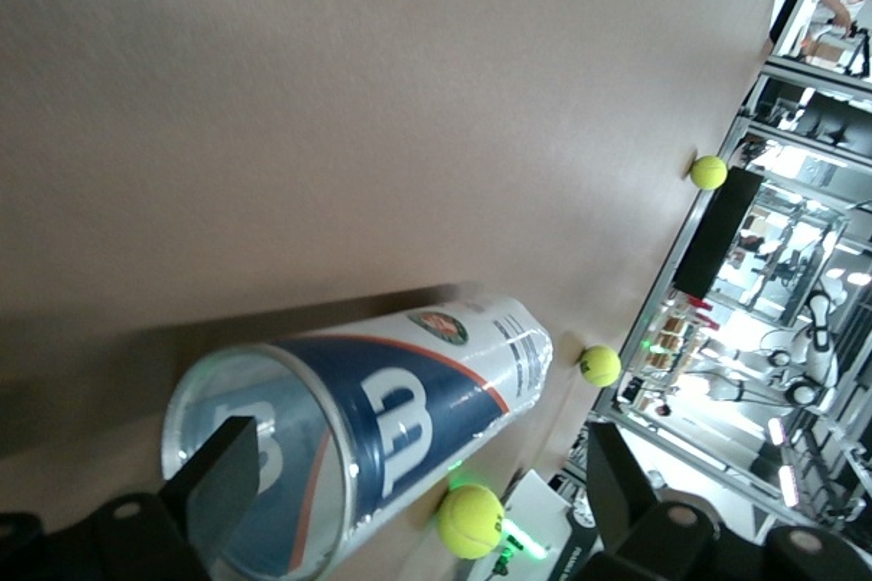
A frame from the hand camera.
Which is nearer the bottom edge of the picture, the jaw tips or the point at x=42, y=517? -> the point at x=42, y=517
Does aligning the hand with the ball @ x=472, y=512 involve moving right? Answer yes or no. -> yes
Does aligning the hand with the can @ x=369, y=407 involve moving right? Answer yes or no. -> no
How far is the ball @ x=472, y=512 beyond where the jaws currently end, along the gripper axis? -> 35.8 cm
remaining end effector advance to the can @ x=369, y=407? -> 1.7 cm
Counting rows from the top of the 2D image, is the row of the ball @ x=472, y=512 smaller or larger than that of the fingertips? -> larger
